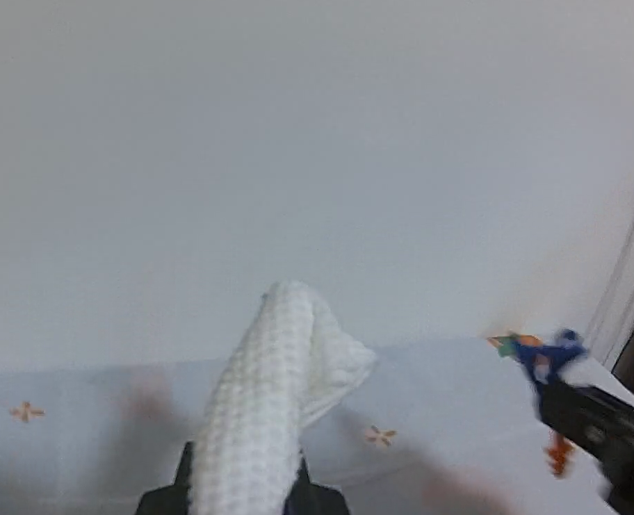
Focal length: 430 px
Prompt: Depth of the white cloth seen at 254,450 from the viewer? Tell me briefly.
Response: 8.8 cm, roughly.

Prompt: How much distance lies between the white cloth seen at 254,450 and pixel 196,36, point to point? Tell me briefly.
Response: Roughly 21.7 cm in a straight line.

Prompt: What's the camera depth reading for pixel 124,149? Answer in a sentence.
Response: It's 21.7 cm away.

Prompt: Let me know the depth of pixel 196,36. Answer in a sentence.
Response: I'd estimate 21.2 cm.

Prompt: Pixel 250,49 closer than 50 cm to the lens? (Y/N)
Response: Y

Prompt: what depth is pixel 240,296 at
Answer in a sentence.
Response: The depth is 28.3 cm.

